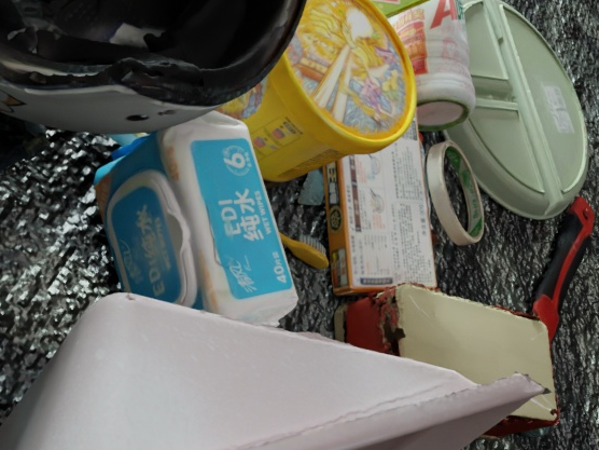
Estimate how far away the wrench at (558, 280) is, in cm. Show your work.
Opposite edges: (584, 199), (541, 321)
Real size across the line of sight ≈ 11.3 cm
Size in the image = √((584 - 541)² + (321 - 199)²) = 129 px
Focal length ≈ 990 px
Distance = focal length × real size / size in the image = 990 × 11.3 / 129 = 86.7 cm
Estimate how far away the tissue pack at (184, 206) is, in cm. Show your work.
Opposite edges: (203, 115), (266, 325)
Real size across the line of sight ≈ 12.5 cm
Size in the image = √((266 - 203)² + (325 - 115)²) = 219 px
Distance = focal length × real size / size in the image = 990 × 12.5 / 219 = 56.5 cm
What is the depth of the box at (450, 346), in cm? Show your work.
Opposite edges: (357, 299), (555, 424)
Real size across the line of sight ≈ 16.5 cm
Size in the image = √((555 - 357)² + (424 - 299)²) = 234 px
Distance = focal length × real size / size in the image = 990 × 16.5 / 234 = 69.8 cm
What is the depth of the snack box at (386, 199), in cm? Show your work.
Opposite edges: (411, 124), (428, 287)
Real size across the line of sight ≈ 11.9 cm
Size in the image = √((428 - 411)² + (287 - 124)²) = 164 px
Distance = focal length × real size / size in the image = 990 × 11.9 / 164 = 71.8 cm
